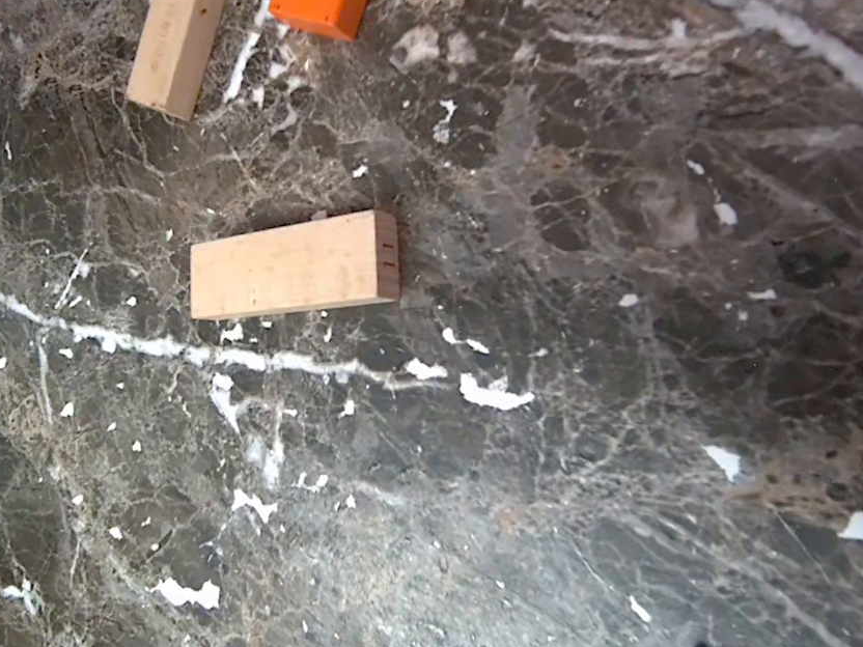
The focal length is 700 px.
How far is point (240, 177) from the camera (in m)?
0.256
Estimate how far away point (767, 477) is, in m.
0.159
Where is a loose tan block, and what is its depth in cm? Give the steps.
Position in the image: (291, 265)
Endpoints: (289, 225), (300, 311)
Span in pixels = √((300 - 289)² + (311 - 225)²) = 87 px
Real span ≈ 2.6 cm
Depth = focal length · real span / span in pixels = 700 · 2.6 / 87 = 20.9 cm
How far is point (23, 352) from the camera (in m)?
0.321
